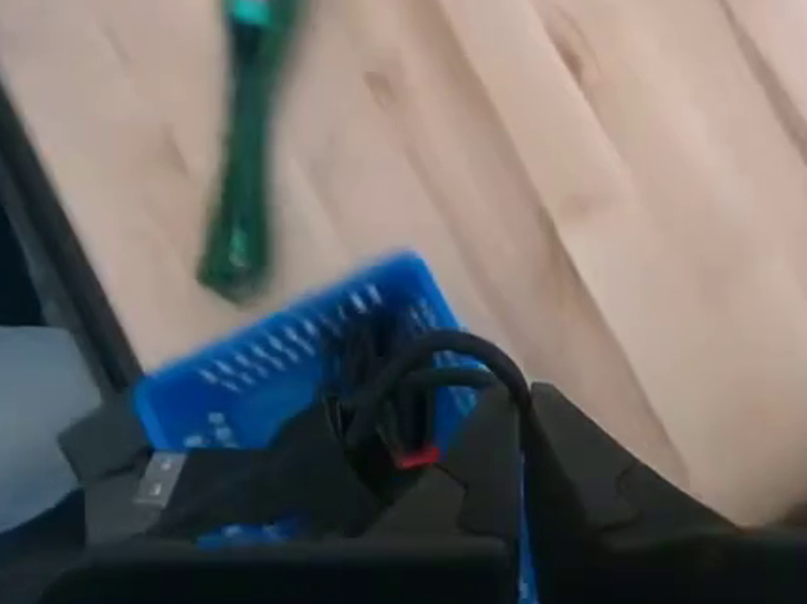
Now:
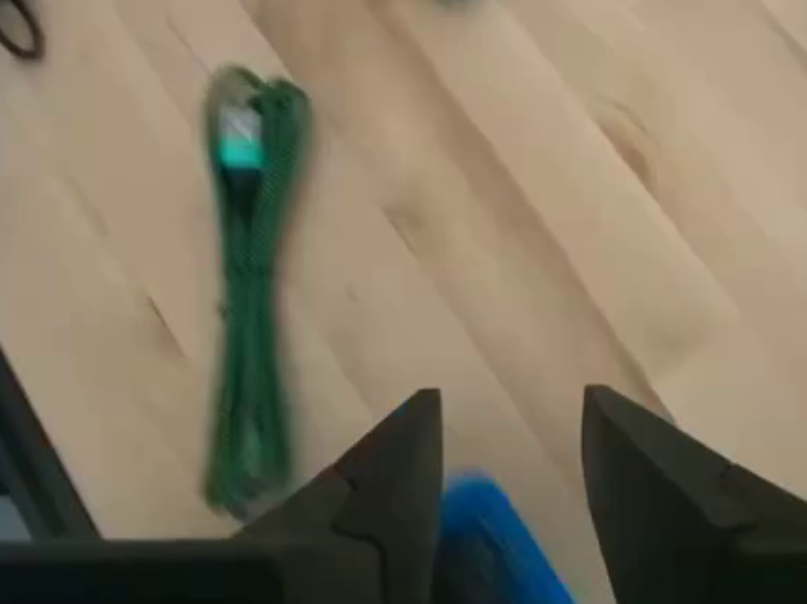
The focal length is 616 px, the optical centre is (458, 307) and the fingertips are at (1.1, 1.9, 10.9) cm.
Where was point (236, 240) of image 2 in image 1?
[240, 83]
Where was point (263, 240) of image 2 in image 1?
[262, 86]
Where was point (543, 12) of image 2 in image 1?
out of view
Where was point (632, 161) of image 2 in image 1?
[569, 62]
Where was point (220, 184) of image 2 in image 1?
[230, 34]
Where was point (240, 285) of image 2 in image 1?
[241, 123]
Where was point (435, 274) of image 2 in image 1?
[401, 133]
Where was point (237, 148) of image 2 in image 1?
[248, 7]
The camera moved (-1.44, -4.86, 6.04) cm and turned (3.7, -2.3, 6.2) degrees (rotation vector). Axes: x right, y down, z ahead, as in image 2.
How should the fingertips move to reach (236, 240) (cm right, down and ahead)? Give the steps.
Match in image 1: (240, 83)
Lens distortion: small
With the camera's turn undone = (240, 83) rotated by (-3.7, 2.3, -6.2) degrees = (251, 152)
Disparity in y = 152 - 240 = -88 px
Pixels from centre = 152 - 307 = -155 px
Depth = (focal length · move down - pixels from centre · move ahead) / disparity = (616 · (-4.86) - (-155) · 6.04) / (-88) = (-2993.76 - (-936.2)) / (-88) = -2057.56 / (-88) = 23.4 cm
Right of the camera = (x - centre x) · depth / focal length = (236 - 458) · 23.4 / 616 = -8.4 cm
Down from the camera = (y - centre y) · depth / focal length = (240 - 307) · 23.4 / 616 = -2.5 cm
From the fingertips = (right, down, depth) - fingertips = (-8.4, -2.5, 23.4) - (1.1, 1.9, 10.9) = (-9.5, -4.4, 12.5) cm
Between the fingers? no
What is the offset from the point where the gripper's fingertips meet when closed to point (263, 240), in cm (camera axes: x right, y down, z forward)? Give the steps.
Match in image 1: (262, 86)
Lens distortion: small
With the camera's turn undone = (262, 86) rotated by (-3.7, 2.3, -6.2) degrees = (273, 153)
Disparity in y = 153 - 240 = -87 px
Pixels from centre = 153 - 307 = -154 px
Depth = (focal length · move down - pixels from centre · move ahead) / disparity = (616 · (-4.86) - (-154) · 6.04) / (-87) = (-2993.76 - (-930.16)) / (-87) = -2063.6 / (-87) = 23.7 cm
Right of the camera = (x - centre x) · depth / focal length = (263 - 458) · 23.7 / 616 = -7.5 cm
Down from the camera = (y - centre y) · depth / focal length = (240 - 307) · 23.7 / 616 = -2.6 cm
From the fingertips = (right, down, depth) - fingertips = (-7.5, -2.6, 23.7) - (1.1, 1.9, 10.9) = (-8.6, -4.5, 12.8) cm
Between the fingers? no
